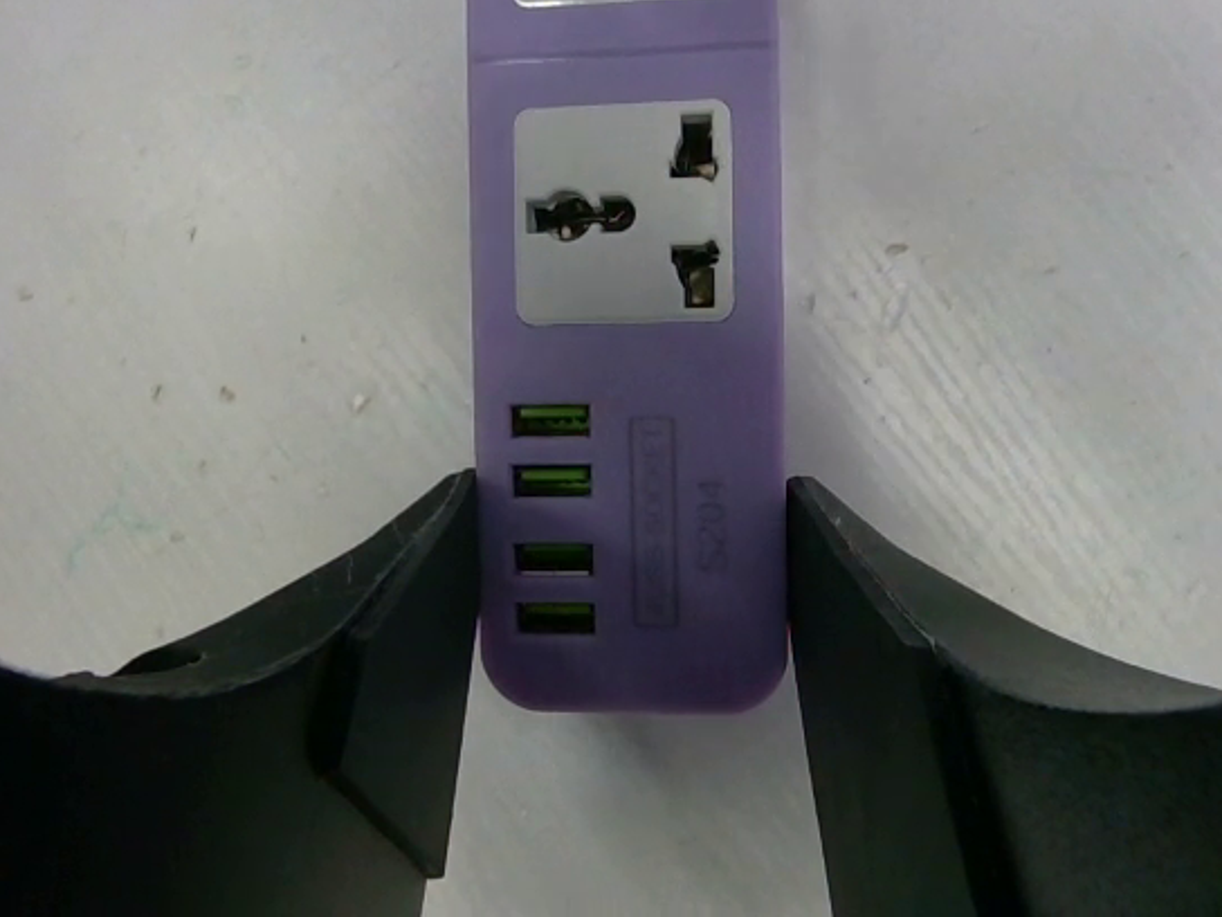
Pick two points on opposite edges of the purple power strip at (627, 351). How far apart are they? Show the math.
True size ≈ 10.8 cm
Edges: (622, 3), (634, 708)
Apparent size = √((634 - 622)² + (708 - 3)²) = 705 px
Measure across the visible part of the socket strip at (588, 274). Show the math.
True size ≈ 4.7 cm
Edges: (472, 277), (780, 271)
Apparent size = √((780 - 472)² + (277 - 271)²) = 308 px
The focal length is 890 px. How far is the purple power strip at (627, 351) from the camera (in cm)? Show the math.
Depth = focal length · true size / apparent size = 890 · 10.8 / 705 = 13.6 cm
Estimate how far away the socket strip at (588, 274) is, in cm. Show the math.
Depth = focal length · true size / apparent size = 890 · 4.7 / 308 = 13.6 cm
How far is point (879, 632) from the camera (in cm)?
8.8
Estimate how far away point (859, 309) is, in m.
0.161
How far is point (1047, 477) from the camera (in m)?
0.157
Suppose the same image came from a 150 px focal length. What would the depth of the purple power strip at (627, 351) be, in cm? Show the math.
Depth = focal length · true size / apparent size = 150 · 10.8 / 705 = 2.3 cm
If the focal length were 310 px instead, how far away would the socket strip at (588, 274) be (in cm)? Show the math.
Depth = focal length · true size / apparent size = 310 · 4.7 / 308 = 4.7 cm
